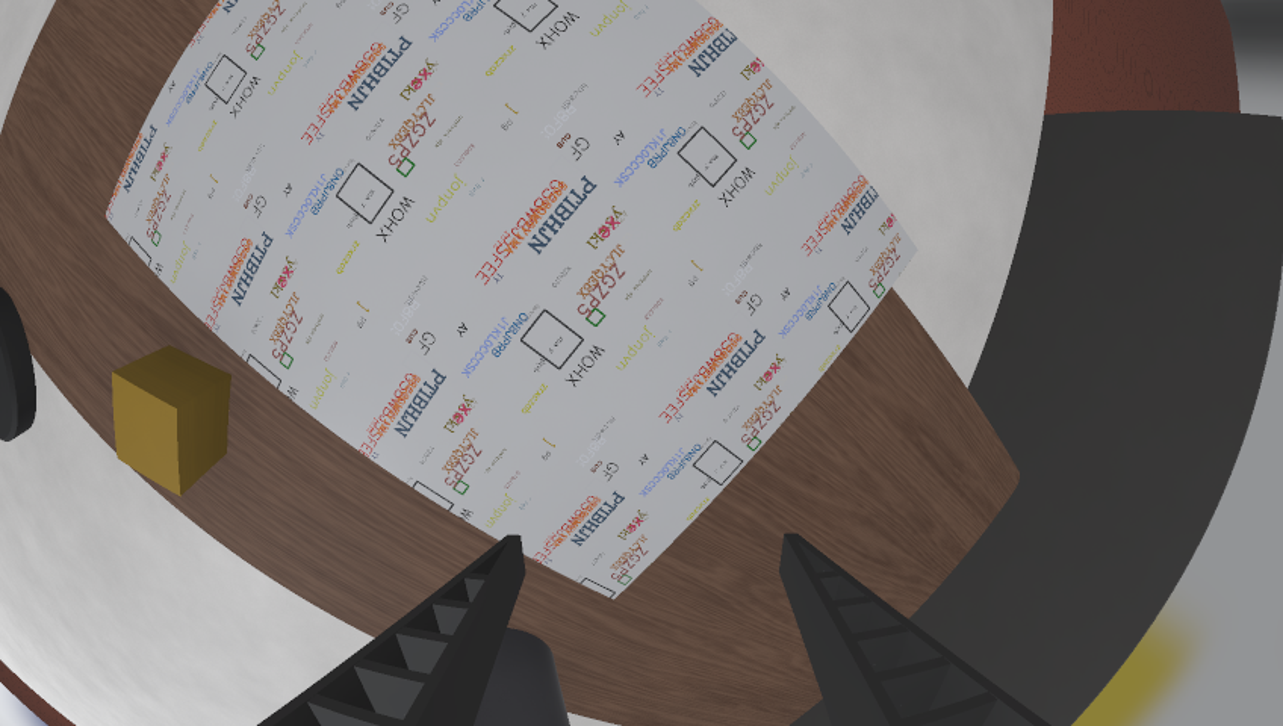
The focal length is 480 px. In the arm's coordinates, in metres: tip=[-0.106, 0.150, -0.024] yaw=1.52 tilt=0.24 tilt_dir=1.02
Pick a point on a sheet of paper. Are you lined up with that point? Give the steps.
Sheet of paper: pixel (513, 248)
Spot straight below the gripper: (618, 458)
Gap right in the picture ~ -0.033 m
Gap up in the picture ~ 0.081 m
Picture right, in the arm's axes = (cos(yaw), sin(yaw)) = (cos(1.52), sin(1.52)) = (0.051, 0.999)
Picture up, in the arm's axes = (-sin(yaw), cos(yaw)) = (-0.999, 0.051)
Move = gap right * picture right + gap up * picture up = -0.033 * (0.051, 0.999) + 0.081 * (-0.999, 0.051) = (-0.083, -0.029) m
New position = tip + move = (-0.106, 0.150) + (-0.083, -0.029) = (-0.189, 0.121) m
Length of the move = sqrt((-0.083)**2 + (-0.029)**2) = 0.088 m
Lined up (within 0.02 m)? 0.088 >= 0.02, so no
